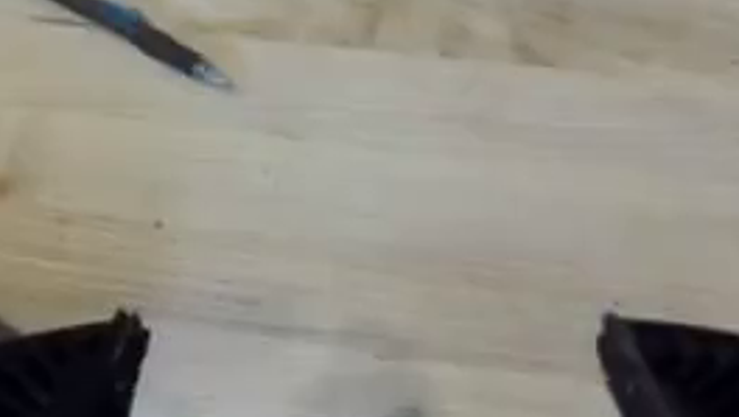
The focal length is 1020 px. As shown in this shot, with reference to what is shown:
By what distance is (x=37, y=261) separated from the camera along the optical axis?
46.5cm

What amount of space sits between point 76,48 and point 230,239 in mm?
123

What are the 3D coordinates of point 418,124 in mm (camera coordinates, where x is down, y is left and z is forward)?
(-38, -22, 466)

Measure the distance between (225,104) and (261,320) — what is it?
104 mm

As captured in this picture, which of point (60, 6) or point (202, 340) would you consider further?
point (60, 6)

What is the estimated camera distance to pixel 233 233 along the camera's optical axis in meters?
0.46

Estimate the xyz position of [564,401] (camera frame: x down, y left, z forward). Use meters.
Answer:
(0.081, -0.081, 0.426)

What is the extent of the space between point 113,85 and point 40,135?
0.136 feet

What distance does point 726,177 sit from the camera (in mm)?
445

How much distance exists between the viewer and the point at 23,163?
47.9cm

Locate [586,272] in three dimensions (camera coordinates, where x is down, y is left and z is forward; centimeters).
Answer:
(2.8, -9.3, 44.0)

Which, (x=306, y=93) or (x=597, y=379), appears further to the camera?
(x=306, y=93)

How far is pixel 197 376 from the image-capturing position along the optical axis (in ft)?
1.46

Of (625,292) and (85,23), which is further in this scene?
(85,23)

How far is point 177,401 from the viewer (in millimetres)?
442

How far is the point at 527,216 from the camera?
0.45 metres

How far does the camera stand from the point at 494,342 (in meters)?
0.43

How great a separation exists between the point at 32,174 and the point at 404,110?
17.5 centimetres

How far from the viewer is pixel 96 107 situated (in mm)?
483

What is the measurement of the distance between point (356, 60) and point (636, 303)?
167mm

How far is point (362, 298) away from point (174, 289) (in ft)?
0.28
